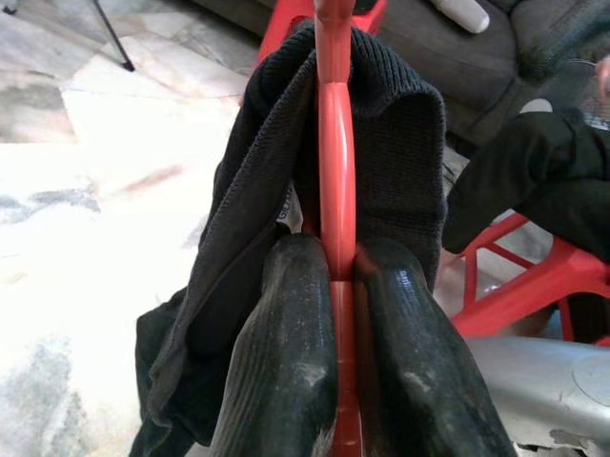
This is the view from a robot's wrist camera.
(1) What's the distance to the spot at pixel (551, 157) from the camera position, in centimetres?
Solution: 71.2 cm, roughly.
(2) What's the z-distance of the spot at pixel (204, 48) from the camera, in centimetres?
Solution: It's about 146.8 cm away.
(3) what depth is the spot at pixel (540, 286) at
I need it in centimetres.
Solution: About 86.4 cm.
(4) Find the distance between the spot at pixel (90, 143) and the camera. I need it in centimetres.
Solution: I'd estimate 104.1 cm.
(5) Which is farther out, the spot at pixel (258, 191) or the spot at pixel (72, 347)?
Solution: The spot at pixel (72, 347).
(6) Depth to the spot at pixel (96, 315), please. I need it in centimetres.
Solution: Depth: 80.4 cm.
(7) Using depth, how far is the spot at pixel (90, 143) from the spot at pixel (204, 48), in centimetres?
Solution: 65.6 cm or so.
